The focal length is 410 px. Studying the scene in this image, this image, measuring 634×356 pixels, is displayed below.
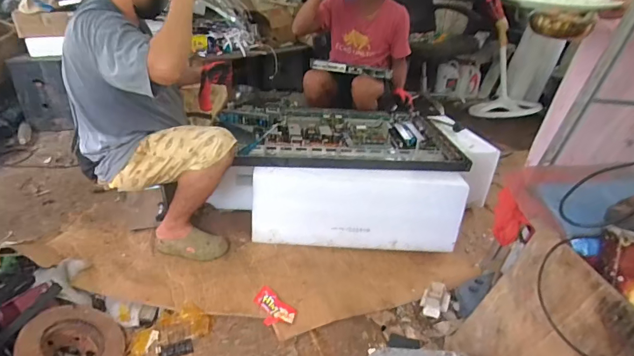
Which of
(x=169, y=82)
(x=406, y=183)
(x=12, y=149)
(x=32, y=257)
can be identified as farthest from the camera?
(x=12, y=149)

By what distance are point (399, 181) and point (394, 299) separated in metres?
0.454

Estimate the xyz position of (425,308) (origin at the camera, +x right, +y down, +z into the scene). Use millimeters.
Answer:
(377, 452, 1403)

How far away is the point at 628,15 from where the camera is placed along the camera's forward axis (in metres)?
0.993

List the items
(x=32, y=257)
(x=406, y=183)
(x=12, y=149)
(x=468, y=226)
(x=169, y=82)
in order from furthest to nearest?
(x=12, y=149) → (x=468, y=226) → (x=406, y=183) → (x=32, y=257) → (x=169, y=82)

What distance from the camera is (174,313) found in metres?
1.251

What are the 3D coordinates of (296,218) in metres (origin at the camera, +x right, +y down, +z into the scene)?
(-0.079, 0.158, 1.579)

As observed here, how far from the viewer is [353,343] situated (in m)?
1.256

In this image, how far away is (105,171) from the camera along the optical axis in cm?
140.1

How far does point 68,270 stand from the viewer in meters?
1.271

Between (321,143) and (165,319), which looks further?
(321,143)

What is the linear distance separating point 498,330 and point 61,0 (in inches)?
100.44

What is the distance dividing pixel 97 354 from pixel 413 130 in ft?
4.838

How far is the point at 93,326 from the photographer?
44.88 inches

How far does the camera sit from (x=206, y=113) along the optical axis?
1.707 meters

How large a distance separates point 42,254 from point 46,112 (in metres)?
1.489

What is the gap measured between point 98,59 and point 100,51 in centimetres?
3.2

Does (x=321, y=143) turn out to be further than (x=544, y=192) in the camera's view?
Yes

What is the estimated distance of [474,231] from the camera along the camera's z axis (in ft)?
6.056

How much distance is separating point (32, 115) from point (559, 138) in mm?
2721

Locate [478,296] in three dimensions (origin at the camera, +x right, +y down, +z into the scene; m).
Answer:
(0.537, 0.394, 1.350)

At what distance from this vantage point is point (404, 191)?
1.605 m

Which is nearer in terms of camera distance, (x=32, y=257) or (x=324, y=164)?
(x=32, y=257)
